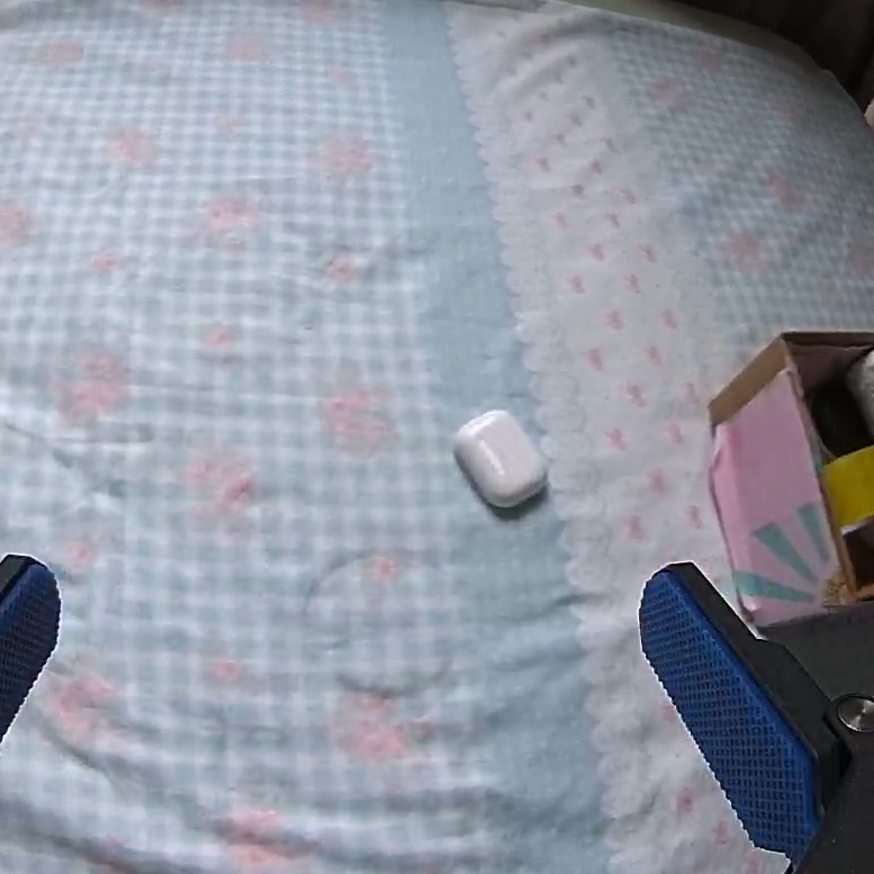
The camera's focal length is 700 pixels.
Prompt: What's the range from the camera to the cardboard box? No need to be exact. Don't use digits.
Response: thirty-five centimetres

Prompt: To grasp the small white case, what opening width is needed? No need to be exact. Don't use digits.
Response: four centimetres

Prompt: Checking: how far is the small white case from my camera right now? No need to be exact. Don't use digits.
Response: forty-one centimetres

